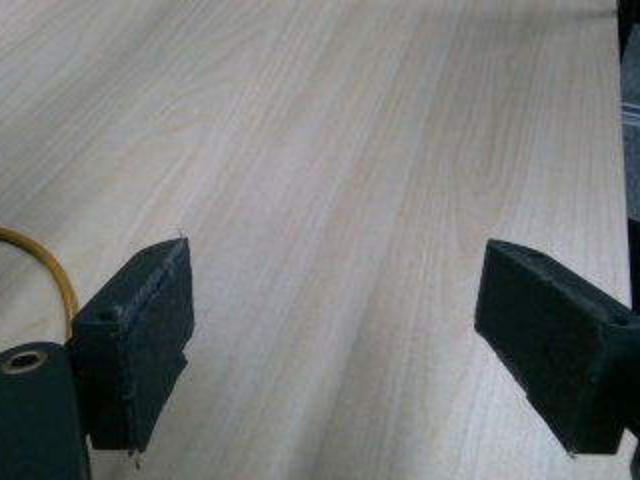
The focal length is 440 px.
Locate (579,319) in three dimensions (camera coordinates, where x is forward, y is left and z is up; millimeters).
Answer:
(74, -43, -13)

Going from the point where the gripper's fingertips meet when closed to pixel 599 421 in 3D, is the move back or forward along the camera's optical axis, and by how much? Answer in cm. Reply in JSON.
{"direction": "back", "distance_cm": 4.0}

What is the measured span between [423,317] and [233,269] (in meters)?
0.09

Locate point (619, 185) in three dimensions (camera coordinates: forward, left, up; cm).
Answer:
(23.0, -15.3, 2.8)

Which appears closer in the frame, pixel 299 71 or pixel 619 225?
pixel 619 225

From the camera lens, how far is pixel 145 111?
263mm

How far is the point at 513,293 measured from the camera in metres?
0.09

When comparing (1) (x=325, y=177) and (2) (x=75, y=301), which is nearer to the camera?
(2) (x=75, y=301)

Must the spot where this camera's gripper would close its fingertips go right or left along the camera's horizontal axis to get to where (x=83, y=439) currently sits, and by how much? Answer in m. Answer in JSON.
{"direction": "left", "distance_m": 0.033}

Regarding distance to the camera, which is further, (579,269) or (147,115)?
(147,115)

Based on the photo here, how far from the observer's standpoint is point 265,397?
16.7 centimetres

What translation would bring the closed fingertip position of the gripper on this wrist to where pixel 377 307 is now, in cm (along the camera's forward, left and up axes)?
(7.6, -2.1, -2.1)

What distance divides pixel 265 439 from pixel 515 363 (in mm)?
103

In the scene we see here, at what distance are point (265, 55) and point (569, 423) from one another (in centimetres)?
28.3

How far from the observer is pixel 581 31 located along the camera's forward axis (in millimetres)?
311

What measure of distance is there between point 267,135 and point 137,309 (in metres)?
0.19

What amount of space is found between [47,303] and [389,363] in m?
0.15

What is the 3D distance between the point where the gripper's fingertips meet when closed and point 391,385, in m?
0.08

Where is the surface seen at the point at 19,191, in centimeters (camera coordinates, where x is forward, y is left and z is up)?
(22.6, 16.3, 2.7)

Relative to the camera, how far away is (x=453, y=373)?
0.17 m

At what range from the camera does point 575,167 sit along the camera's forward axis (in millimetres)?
237

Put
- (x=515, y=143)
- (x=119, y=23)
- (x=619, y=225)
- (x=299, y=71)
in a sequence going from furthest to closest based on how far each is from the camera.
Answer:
1. (x=119, y=23)
2. (x=299, y=71)
3. (x=515, y=143)
4. (x=619, y=225)

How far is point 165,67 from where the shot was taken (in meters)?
0.29

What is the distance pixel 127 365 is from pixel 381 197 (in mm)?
174

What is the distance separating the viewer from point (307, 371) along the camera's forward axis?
0.17 metres

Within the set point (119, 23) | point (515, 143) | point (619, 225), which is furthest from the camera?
point (119, 23)

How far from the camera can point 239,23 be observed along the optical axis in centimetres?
32.0
